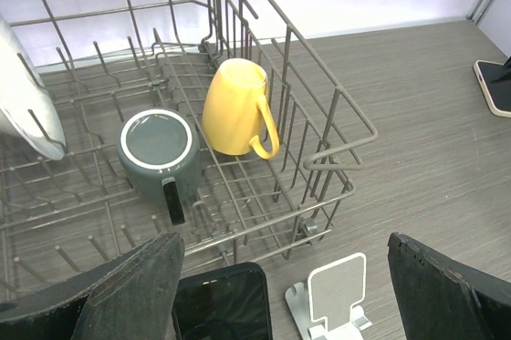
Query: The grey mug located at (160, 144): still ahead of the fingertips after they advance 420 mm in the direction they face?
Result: No.
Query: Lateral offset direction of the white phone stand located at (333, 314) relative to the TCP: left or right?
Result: Right.
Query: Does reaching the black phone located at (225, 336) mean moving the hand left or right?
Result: Left.
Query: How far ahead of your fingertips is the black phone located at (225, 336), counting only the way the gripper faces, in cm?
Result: 1.5 cm.
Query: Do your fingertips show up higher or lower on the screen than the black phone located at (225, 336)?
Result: Higher.
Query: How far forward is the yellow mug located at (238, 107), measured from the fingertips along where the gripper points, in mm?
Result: 269 mm.
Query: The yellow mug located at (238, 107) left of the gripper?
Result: Yes.
